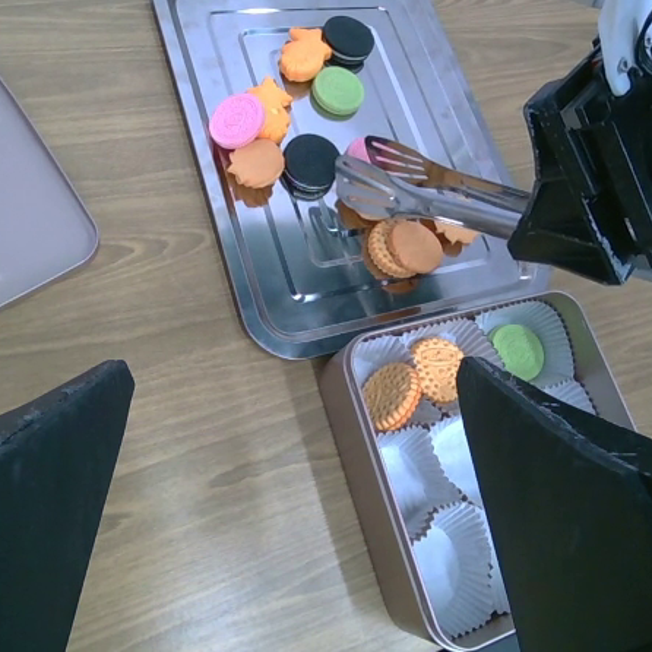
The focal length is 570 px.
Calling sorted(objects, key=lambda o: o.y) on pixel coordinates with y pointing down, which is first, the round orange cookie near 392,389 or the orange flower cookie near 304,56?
the orange flower cookie

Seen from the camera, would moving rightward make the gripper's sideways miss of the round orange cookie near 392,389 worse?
no

